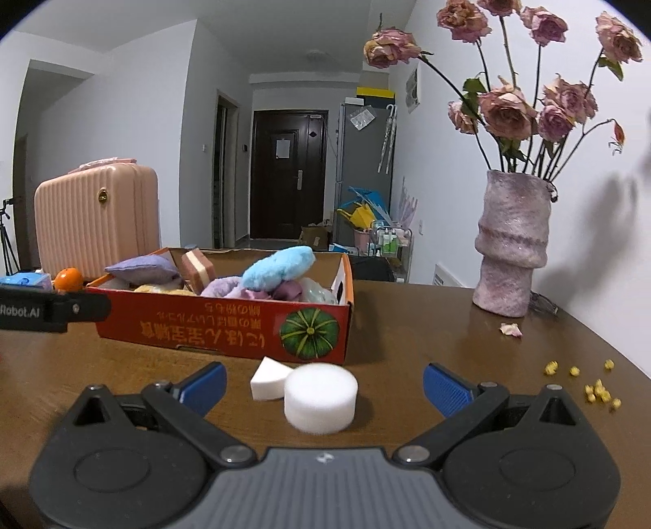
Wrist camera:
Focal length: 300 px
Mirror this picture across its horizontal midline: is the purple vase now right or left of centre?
right
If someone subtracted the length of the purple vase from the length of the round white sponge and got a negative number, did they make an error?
no
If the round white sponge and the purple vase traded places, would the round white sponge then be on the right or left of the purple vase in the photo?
right
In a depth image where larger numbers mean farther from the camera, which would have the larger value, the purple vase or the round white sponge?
the purple vase
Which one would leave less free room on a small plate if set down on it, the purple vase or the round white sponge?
the purple vase
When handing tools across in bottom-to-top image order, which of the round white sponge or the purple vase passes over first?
the round white sponge
